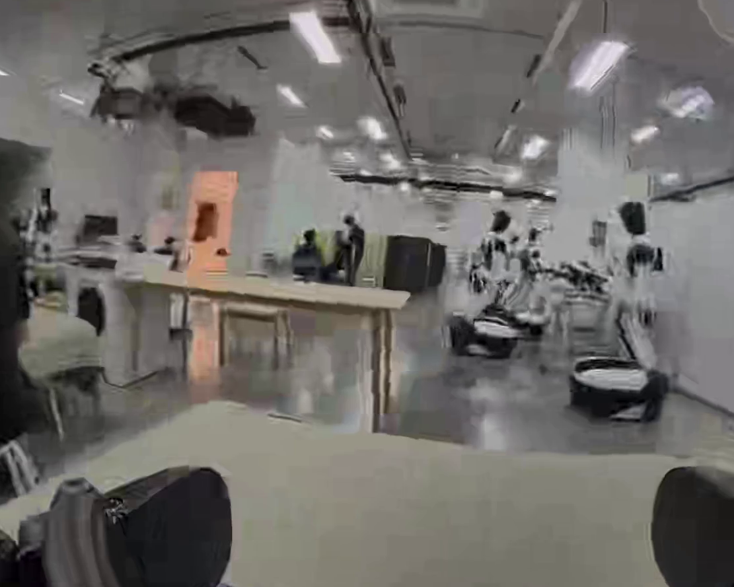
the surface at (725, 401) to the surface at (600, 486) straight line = 2.42 m
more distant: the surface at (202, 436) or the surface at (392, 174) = the surface at (392, 174)
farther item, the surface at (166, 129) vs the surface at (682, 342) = the surface at (166, 129)
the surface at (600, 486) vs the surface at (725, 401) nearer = the surface at (600, 486)
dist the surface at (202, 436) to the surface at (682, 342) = 3.56 m
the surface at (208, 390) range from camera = 2.38 m
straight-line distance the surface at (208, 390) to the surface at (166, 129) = 6.77 m
